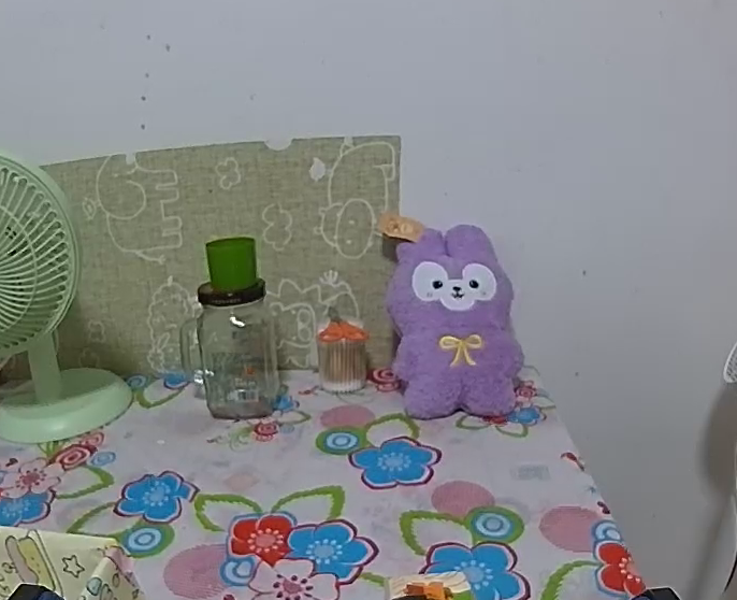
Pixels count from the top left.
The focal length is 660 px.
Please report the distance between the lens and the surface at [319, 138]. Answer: About 74.9 cm from the camera.
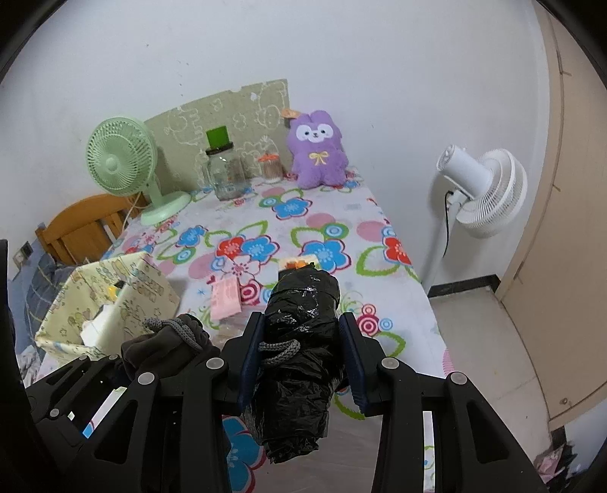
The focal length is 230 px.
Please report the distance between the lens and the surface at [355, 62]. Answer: About 44.4 cm from the camera.
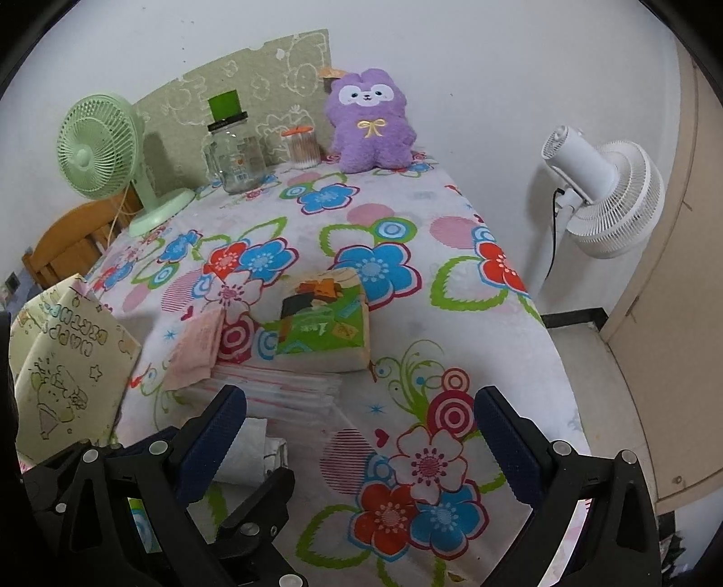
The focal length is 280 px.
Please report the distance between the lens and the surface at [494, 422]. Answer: About 8.7 cm from the camera.
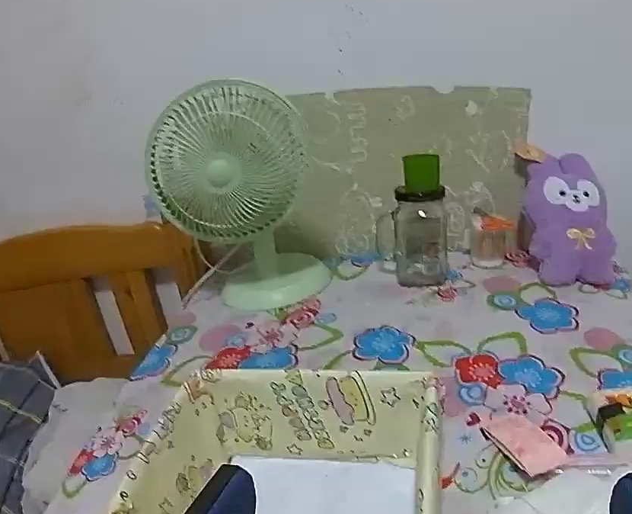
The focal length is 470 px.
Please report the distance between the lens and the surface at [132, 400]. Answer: About 50.7 cm from the camera.
